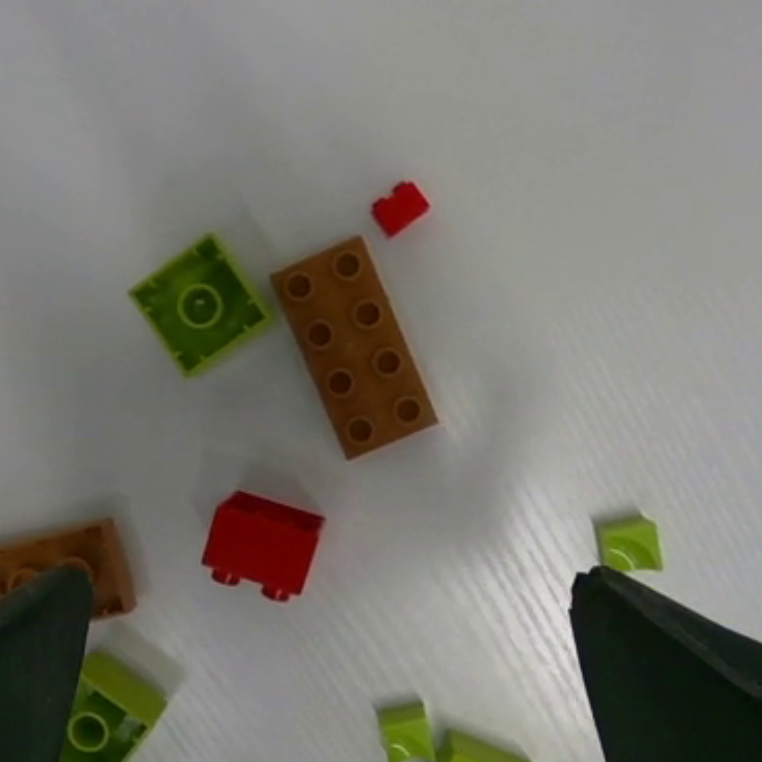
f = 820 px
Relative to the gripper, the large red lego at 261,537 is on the left.
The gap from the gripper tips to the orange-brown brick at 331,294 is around 0.127 metres.
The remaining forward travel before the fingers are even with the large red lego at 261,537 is 0.060 metres.
